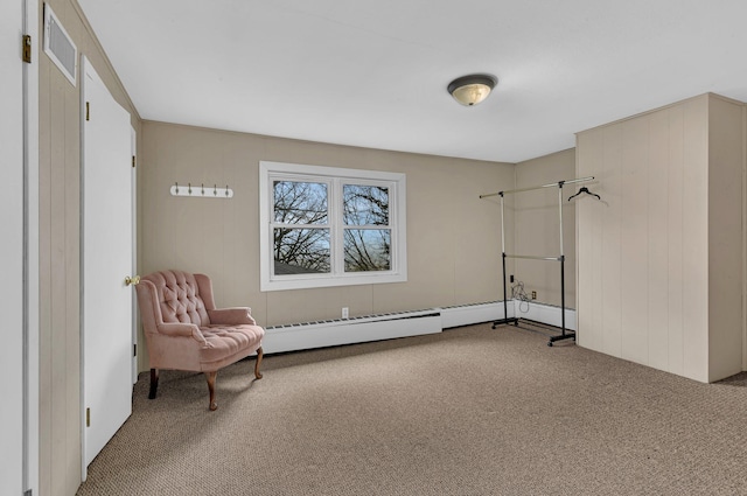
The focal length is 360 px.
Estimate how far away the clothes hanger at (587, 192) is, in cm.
387.7
